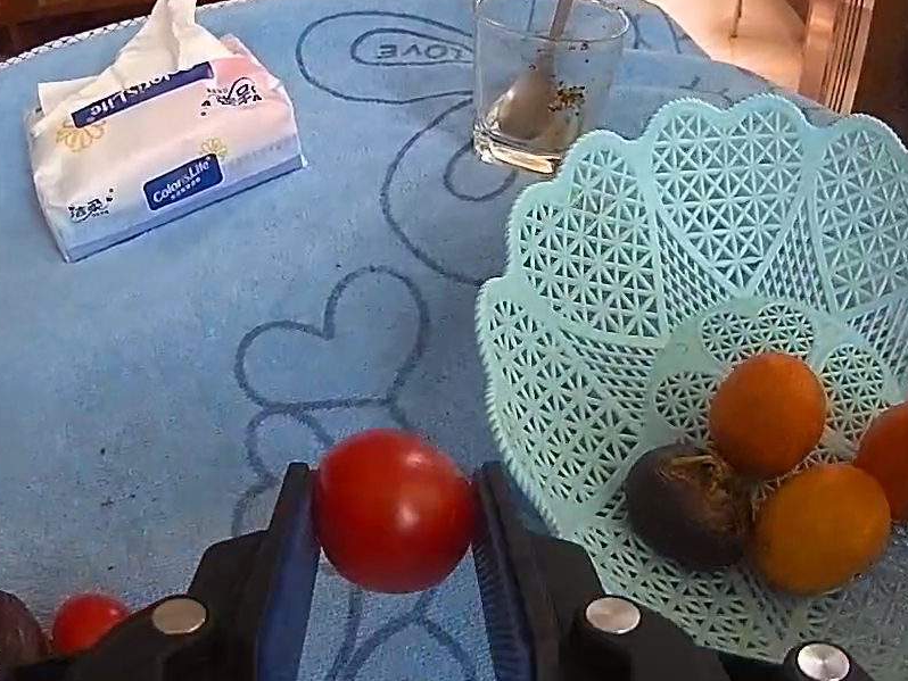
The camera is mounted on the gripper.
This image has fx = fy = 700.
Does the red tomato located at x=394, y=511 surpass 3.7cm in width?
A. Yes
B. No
B. No
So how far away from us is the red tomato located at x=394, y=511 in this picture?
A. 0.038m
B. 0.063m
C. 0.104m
C. 0.104m
